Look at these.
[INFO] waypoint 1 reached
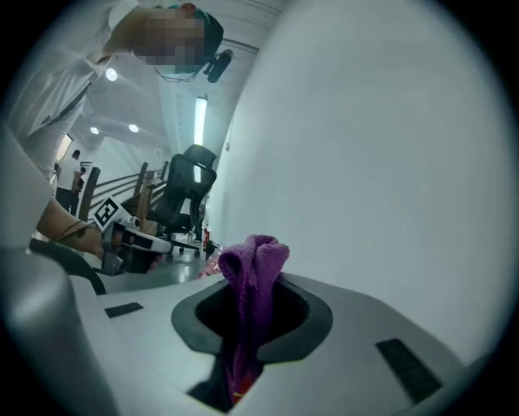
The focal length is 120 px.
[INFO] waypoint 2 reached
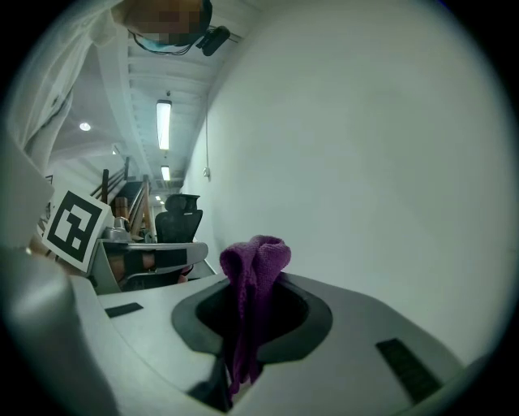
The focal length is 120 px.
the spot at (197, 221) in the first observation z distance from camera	1220 mm
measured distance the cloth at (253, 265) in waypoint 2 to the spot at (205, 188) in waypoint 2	1546 mm
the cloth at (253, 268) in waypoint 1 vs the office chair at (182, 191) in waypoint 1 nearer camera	the cloth
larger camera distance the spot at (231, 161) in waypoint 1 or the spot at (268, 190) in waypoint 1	the spot at (231, 161) in waypoint 1
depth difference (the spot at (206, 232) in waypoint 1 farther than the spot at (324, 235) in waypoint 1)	2289 mm
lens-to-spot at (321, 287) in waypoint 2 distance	70 mm
